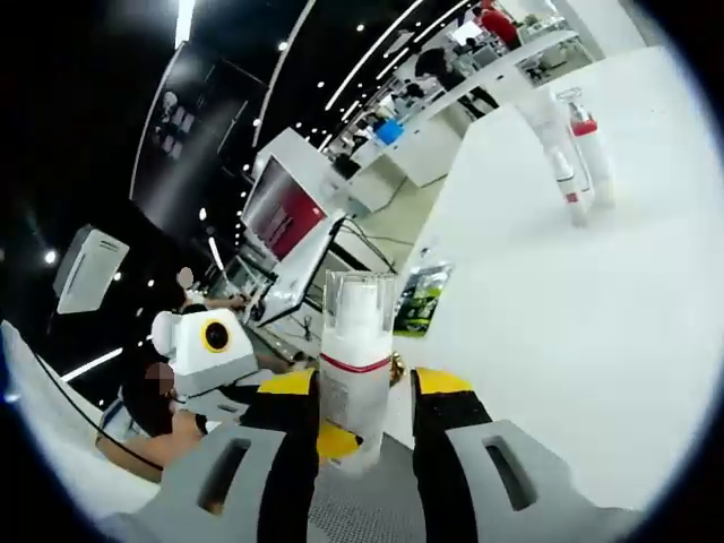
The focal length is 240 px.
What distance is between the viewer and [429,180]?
2.924m

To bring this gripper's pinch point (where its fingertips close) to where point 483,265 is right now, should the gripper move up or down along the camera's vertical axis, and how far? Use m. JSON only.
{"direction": "up", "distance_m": 0.059}

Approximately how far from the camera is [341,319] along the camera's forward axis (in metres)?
0.091

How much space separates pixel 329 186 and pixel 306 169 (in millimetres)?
597

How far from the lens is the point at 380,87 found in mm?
4257

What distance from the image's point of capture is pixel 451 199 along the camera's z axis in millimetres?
592

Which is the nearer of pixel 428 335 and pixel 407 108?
pixel 428 335

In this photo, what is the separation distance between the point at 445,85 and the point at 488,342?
3.730 metres

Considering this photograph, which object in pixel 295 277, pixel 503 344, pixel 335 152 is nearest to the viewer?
pixel 503 344

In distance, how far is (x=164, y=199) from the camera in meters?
0.547

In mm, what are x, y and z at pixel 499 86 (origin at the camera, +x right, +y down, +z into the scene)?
(1184, -1587, 1387)

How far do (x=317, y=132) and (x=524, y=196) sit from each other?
548.0cm

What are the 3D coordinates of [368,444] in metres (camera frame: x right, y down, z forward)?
(0.002, 0.087, 0.095)

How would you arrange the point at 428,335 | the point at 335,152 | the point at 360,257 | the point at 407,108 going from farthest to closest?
the point at 335,152, the point at 407,108, the point at 360,257, the point at 428,335

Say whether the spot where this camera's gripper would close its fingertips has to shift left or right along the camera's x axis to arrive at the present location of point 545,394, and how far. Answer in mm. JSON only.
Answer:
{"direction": "right", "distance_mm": 170}

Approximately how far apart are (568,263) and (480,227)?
214 mm

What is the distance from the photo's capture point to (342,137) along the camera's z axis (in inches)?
188.13

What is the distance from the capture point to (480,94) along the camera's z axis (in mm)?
2530

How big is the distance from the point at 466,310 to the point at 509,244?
0.426ft

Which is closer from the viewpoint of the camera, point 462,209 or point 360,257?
point 462,209

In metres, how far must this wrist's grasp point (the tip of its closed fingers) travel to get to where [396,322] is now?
0.329

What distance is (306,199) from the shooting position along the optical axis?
0.563m

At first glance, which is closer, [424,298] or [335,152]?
[424,298]

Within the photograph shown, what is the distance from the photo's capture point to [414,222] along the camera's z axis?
8.628 ft

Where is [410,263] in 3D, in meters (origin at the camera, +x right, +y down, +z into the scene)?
(0.107, -0.011, 0.553)

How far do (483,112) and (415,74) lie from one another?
3.910 ft

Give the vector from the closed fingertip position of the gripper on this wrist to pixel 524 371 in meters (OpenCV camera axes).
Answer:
(0.163, 0.058, 0.072)
